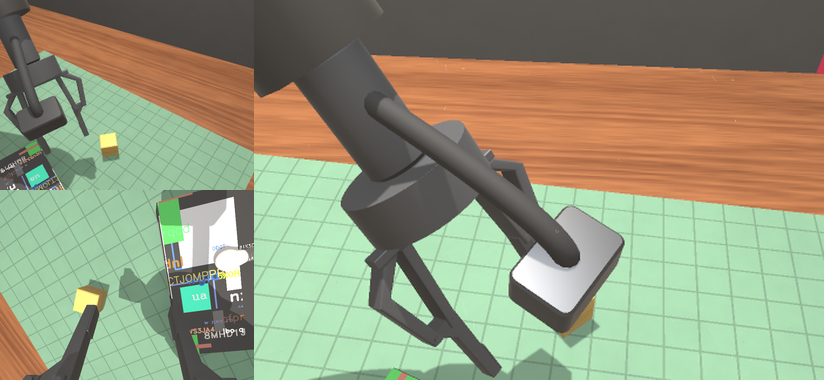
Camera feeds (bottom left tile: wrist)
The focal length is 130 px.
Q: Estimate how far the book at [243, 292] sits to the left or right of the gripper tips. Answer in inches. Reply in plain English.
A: The off-center distance of the book at [243, 292] from the gripper centerline is 5.0 inches to the right.
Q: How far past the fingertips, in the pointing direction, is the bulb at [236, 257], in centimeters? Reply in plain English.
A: In the gripper's forward direction, the gap from the tips to the bulb at [236, 257] measures 4.2 centimeters.
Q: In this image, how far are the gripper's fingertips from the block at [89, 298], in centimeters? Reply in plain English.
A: Measured from the fingertips, the block at [89, 298] is 8.3 centimeters away.
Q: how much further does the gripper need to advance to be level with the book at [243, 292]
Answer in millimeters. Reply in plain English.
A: Measured along the approach axis, the fingertips are short of the book at [243, 292] by 39 millimeters.
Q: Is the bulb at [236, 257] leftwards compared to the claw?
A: no
